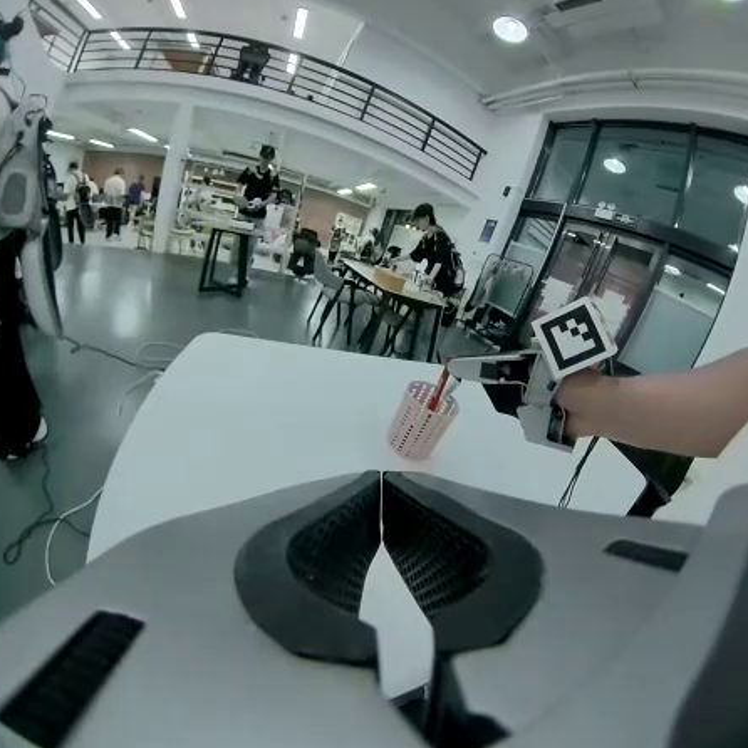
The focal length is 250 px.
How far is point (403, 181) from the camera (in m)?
4.548
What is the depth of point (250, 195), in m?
2.503
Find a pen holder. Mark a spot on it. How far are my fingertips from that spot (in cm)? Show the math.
Where the fingertips would meet: pixel (397, 466), depth ~ 11.0 cm
Pen holder: pixel (420, 421), depth ~ 36.7 cm
Ahead = object depth - fingertip depth = 36.7 - 11.0 = 25.7 cm
Right of the fingertips ~ 5.2 cm
Down from the fingertips ~ 5.3 cm
Distance = sqrt(ahead**2 + right**2 + down**2) = sqrt(25.7**2 + 5.2**2 + 5.3**2) = 26.8 cm
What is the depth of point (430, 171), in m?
4.137
